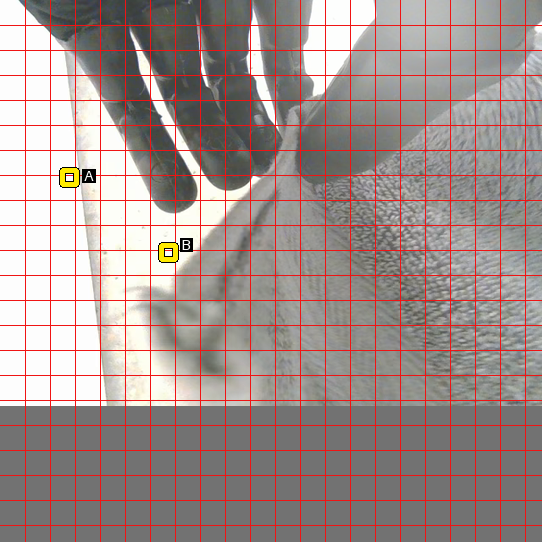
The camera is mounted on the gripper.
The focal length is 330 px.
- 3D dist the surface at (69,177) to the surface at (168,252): 25.1 cm.
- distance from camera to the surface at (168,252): 56.0 cm.
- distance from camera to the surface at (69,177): 61.9 cm.
